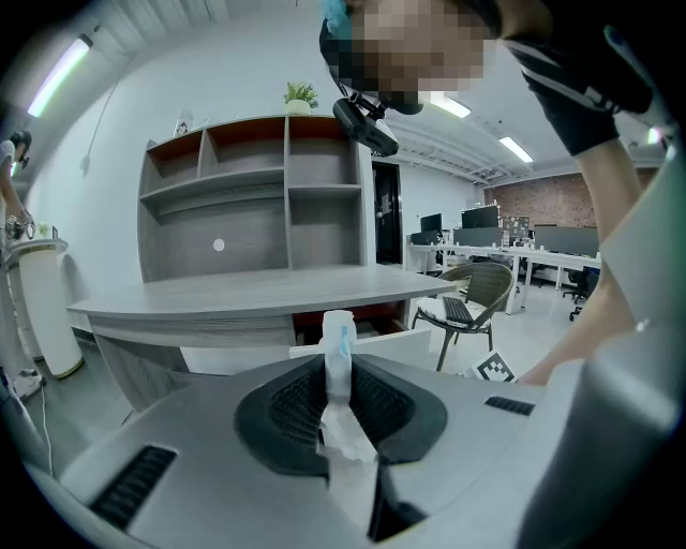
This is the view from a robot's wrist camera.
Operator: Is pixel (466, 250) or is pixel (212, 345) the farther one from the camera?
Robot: Pixel (466, 250).
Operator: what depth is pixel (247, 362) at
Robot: ~24.2 cm.
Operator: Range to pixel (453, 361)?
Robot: ~102.3 cm.
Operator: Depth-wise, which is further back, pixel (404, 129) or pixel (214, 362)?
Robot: Pixel (404, 129).
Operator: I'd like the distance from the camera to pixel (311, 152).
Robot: ~56.8 cm.
